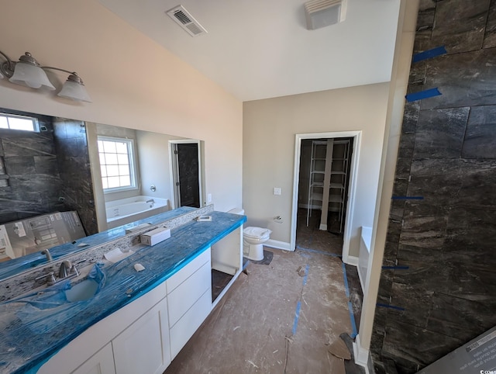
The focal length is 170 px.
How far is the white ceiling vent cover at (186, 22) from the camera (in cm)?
134.7
